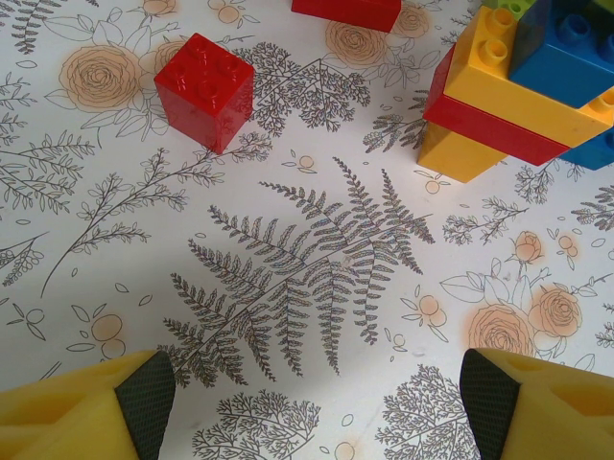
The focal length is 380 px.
<question>What left-right shift would put the TCP in line with the red cube brick (metres)? Digits only. Use signs: + is right.</question>
<answer>-0.048</answer>
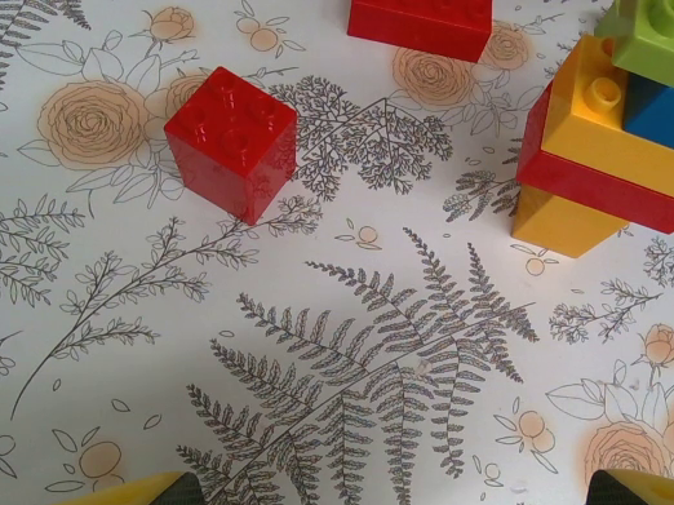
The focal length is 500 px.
<question>What left-right shift would put the TCP in line with the red cube (metres)? Digits only. Positive means right.</question>
<answer>-0.053</answer>
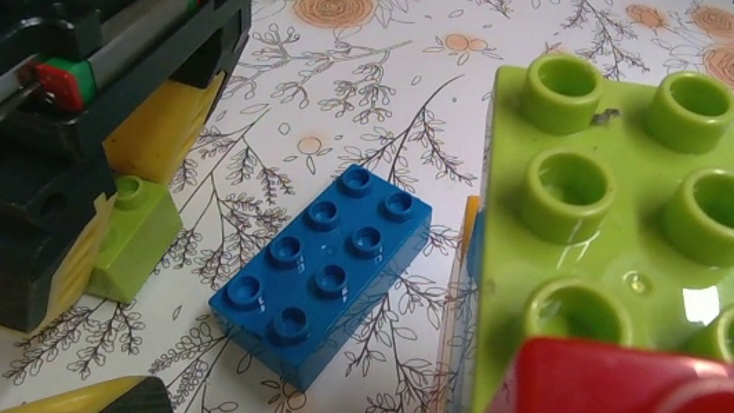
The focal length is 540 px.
<question>What left-right shift would put the TCP in line with the blue brick @ (319, 265) (metres)? Digits only. Positive means right.</question>
<answer>-0.030</answer>
